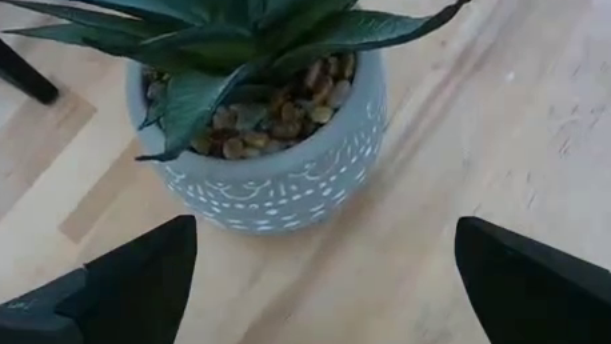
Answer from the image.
I'm wondering how far the grey patterned pot at (270, 160) is from pixel (480, 128). [inches] Number only.

4.5

Between the grey patterned pot at (270, 160) and pixel (372, 330), which is nearer the lens?

grey patterned pot at (270, 160)

Which is closest to the camera between pixel (6, 255) and pixel (222, 58)?

pixel (222, 58)

For my depth test, please say which of pixel (539, 3) and pixel (346, 168) is the farther object.

pixel (539, 3)

Compute the depth of pixel (480, 128) in camera coordinates. [inches] Number only.

7.8

Give the 3D distance separating pixel (372, 330) and pixel (6, 255). [inches] Number only.

6.9

How far does pixel (30, 130) sit from pixel (539, 3) in inches? Number only.

10.7

